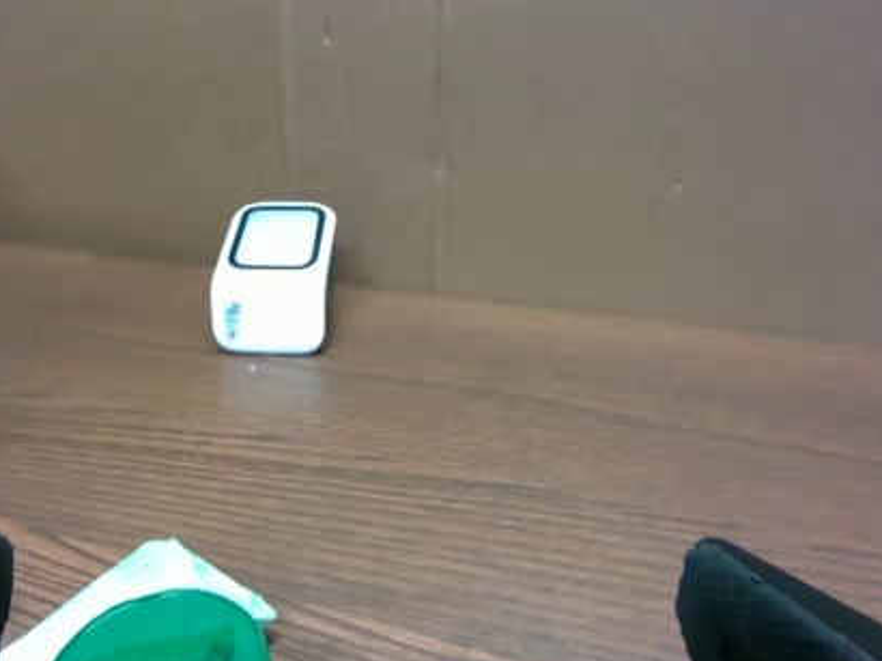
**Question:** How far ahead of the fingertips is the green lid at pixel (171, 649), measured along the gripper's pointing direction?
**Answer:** approximately 7.6 cm

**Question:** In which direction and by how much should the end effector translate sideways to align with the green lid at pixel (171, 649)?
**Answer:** left 5.4 cm

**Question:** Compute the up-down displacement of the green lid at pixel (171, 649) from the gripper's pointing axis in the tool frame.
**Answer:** down 10.7 cm

